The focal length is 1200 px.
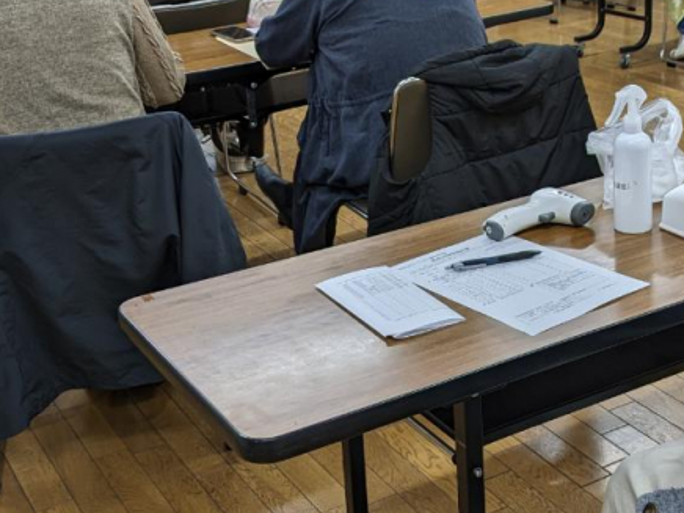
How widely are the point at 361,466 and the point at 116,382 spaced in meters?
0.78

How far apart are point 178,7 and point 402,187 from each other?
1.54 meters

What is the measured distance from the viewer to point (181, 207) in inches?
91.7

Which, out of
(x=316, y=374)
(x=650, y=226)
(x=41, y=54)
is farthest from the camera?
(x=41, y=54)

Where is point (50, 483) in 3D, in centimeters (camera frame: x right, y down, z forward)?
(-60, 47, 262)

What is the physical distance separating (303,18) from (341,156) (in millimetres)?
319

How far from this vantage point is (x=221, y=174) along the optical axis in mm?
4441

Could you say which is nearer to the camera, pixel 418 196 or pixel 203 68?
pixel 418 196

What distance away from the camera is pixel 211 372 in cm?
142

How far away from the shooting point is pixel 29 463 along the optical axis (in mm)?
2707

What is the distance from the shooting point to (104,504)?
253 cm

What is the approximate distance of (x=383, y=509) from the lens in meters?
2.41

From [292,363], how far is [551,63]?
97 centimetres

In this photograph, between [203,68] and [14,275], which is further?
[203,68]

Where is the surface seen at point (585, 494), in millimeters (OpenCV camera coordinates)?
(480, 469, 2362)

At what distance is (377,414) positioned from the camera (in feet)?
4.31

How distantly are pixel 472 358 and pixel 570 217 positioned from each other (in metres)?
0.42

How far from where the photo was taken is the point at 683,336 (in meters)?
1.75

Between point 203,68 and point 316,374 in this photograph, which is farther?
point 203,68

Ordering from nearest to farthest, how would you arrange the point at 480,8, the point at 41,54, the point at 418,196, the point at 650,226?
the point at 650,226 < the point at 418,196 < the point at 41,54 < the point at 480,8

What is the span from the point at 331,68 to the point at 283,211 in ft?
1.69

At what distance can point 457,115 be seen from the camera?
6.87 feet

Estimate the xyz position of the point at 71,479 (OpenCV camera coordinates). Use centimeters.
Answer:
(-56, 46, 263)
